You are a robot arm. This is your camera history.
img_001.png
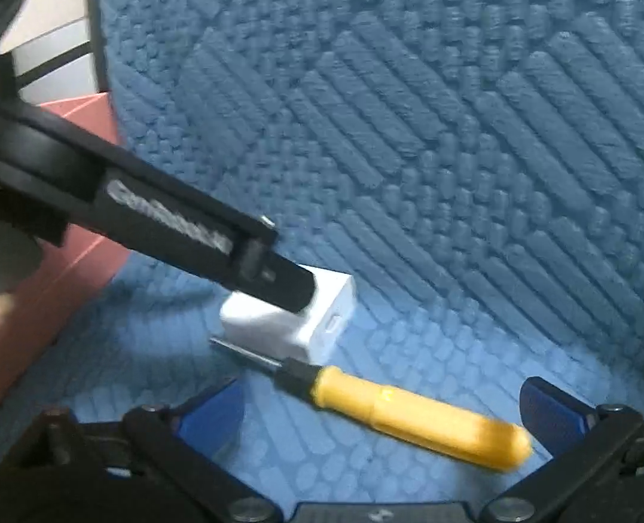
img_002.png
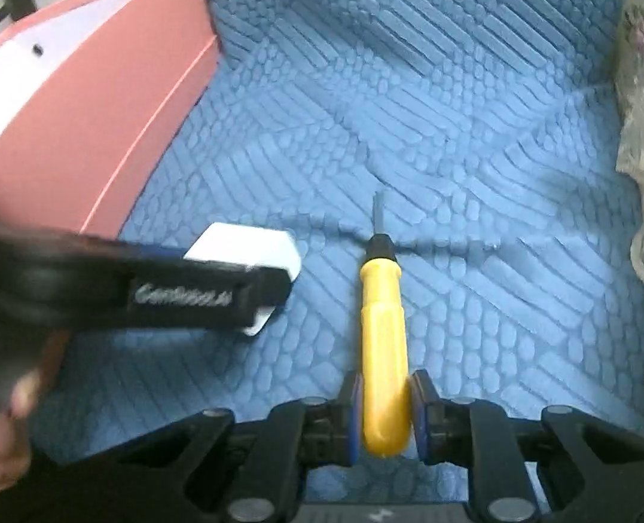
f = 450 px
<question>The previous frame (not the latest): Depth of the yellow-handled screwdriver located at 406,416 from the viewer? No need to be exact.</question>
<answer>It's roughly 15 centimeters from the lens.</answer>
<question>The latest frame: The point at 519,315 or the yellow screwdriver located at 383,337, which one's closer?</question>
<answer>the yellow screwdriver located at 383,337</answer>
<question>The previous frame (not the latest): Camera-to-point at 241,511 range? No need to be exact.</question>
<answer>Maybe 6 centimeters.</answer>
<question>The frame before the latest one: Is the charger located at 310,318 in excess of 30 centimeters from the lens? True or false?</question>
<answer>false</answer>
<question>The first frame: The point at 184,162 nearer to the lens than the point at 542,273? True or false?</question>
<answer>false</answer>
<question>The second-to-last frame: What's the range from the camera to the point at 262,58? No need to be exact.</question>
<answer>Maybe 18 centimeters.</answer>
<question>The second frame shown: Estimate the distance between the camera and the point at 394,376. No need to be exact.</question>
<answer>Close to 14 centimeters.</answer>
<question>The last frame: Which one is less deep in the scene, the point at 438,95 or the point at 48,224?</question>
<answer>The point at 48,224, it seems.</answer>
